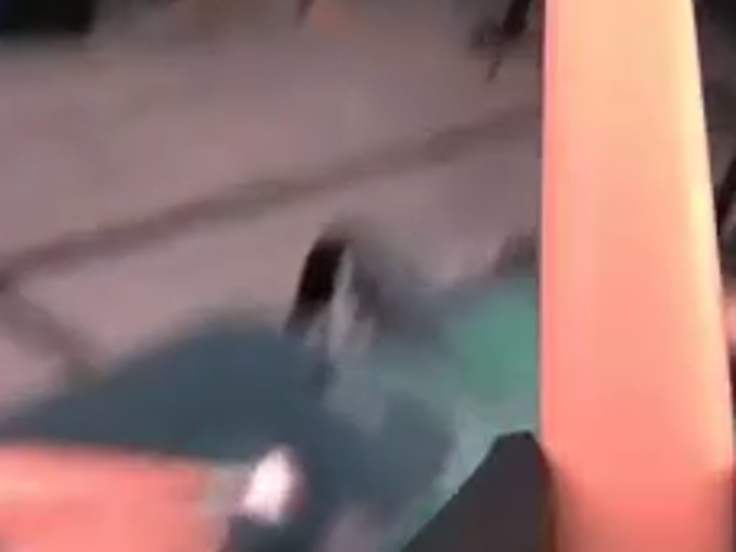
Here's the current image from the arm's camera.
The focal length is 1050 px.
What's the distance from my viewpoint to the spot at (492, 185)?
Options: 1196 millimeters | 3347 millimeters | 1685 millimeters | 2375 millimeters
3347 millimeters
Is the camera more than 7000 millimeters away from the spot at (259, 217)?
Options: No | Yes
No
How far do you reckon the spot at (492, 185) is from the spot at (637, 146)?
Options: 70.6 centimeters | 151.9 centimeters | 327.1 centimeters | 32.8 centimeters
327.1 centimeters
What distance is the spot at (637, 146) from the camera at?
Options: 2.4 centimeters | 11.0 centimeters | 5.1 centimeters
11.0 centimeters
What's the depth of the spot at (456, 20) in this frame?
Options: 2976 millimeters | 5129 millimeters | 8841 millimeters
5129 millimeters
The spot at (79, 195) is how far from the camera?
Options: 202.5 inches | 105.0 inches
105.0 inches
